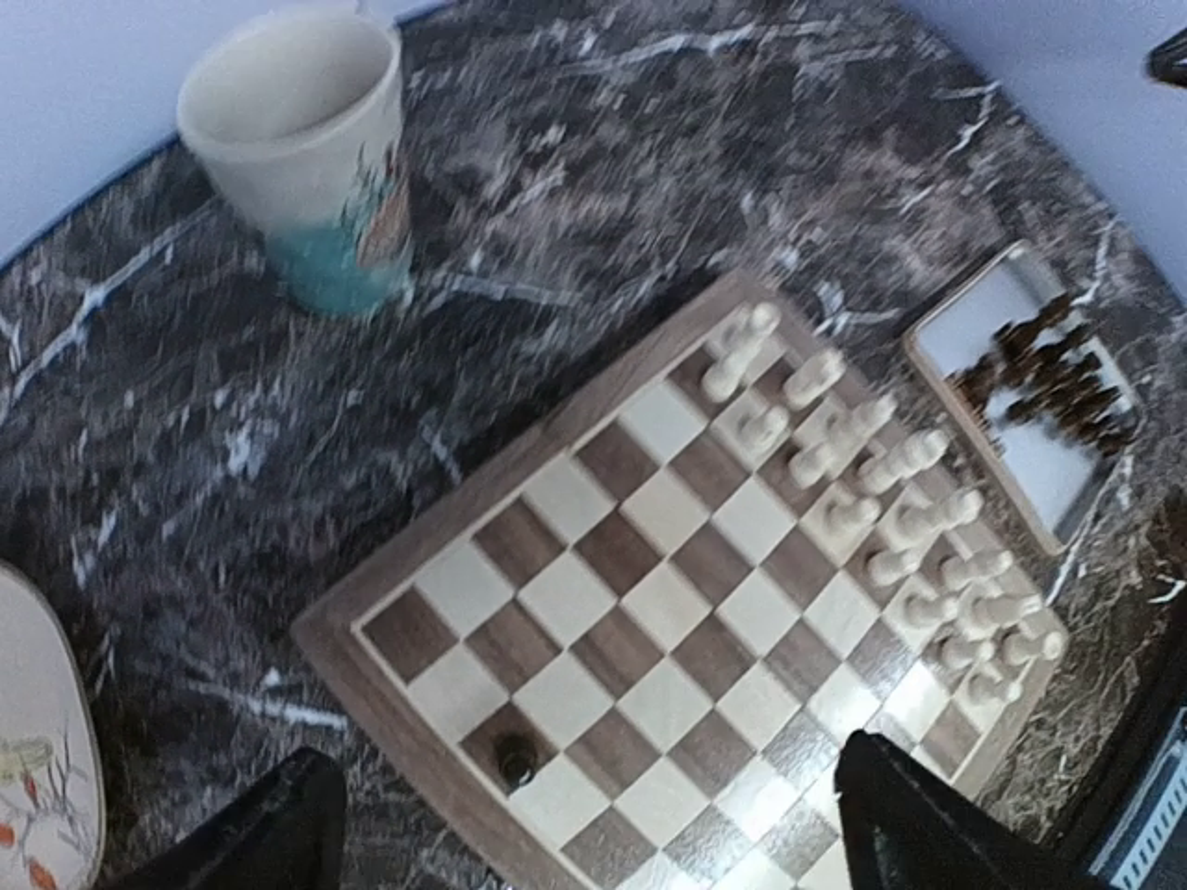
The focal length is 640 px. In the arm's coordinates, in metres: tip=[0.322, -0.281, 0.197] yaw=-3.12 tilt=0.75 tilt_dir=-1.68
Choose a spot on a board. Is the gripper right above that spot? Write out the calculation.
Board: at (627, 597)
Where the gripper would land: (546, 707)
Offset right in the image ≈ 0.035 m
Offset up in the image ≈ 0.045 m
Image right, in the arm's axes = (cos(yaw), sin(yaw)) = (cos(-3.12), sin(-3.12)) = (-1.000, -0.022)
Image up, in the arm's axes = (-sin(yaw), cos(yaw)) = (0.022, -1.000)
Move = offset right × image right + offset up × image up = 0.035 × (-1.000, -0.022) + 0.045 × (0.022, -1.000) = (-0.034, -0.046) m
Goal = tip + move = (0.322, -0.281) + (-0.034, -0.046) = (0.288, -0.327) m
Length of the move = √((-0.034)² + (-0.046)²) = 0.057 m
Lined up (within 0.02 m)? 0.057 ≥ 0.02, so no
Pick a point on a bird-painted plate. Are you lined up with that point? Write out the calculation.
Bird-painted plate: at (67, 764)
Where the gripper would land: (546, 707)
Offset right in the image ≈ -0.243 m
Offset up in the image ≈ -0.055 m
Image right, in the arm's axes = (cos(yaw), sin(yaw)) = (cos(-3.12), sin(-3.12)) = (-1.000, -0.022)
Image up, in the arm's axes = (-sin(yaw), cos(yaw)) = (0.022, -1.000)
Move = offset right × image right + offset up × image up = -0.243 × (-1.000, -0.022) + (-0.055) × (0.022, -1.000) = (0.242, 0.060) m
Goal = tip + move = (0.322, -0.281) + (0.242, 0.060) = (0.564, -0.221) m
Length of the move = √(0.242² + 0.060²) = 0.249 m
Lined up (within 0.02 m)? 0.249 ≥ 0.02, so no
